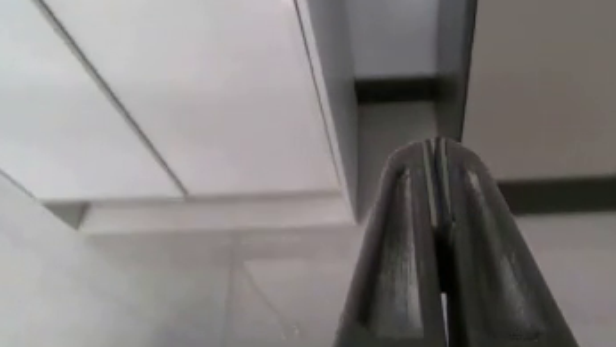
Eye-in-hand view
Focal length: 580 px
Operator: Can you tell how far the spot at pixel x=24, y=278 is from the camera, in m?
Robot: Roughly 1.189m.
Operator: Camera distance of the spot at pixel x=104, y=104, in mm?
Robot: 946mm, roughly.
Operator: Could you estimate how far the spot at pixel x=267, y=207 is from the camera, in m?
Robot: I'd estimate 1.186m.
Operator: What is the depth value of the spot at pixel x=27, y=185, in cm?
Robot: 123.3cm or so.
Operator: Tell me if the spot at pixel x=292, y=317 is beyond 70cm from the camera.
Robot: yes
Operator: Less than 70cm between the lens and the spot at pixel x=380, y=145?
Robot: no
